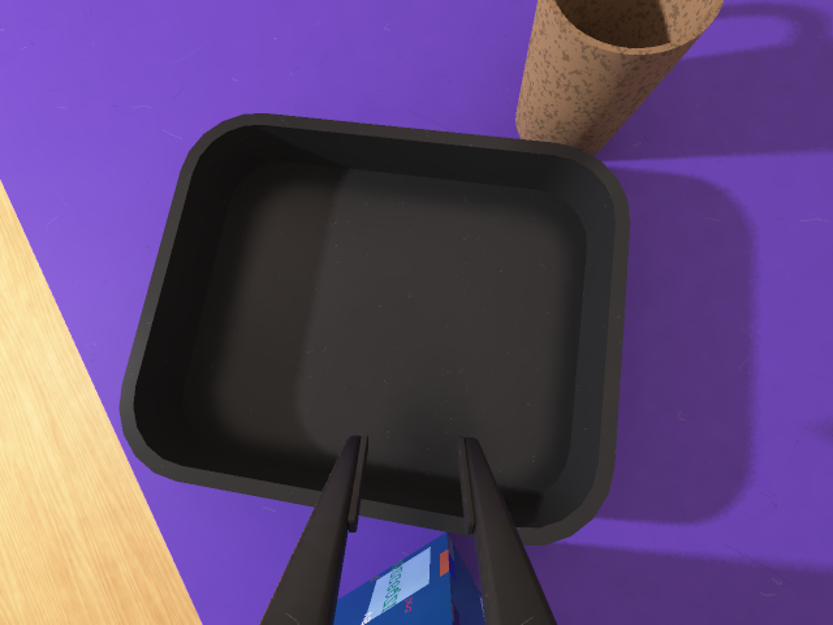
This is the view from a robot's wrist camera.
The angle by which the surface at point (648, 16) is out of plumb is 4°.
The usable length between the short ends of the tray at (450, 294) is 24 cm.
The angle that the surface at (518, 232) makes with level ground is 0°.
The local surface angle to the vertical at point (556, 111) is 4°.
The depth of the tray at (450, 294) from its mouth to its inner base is 4 cm.
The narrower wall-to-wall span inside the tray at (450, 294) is 20 cm.
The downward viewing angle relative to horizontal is 80°.
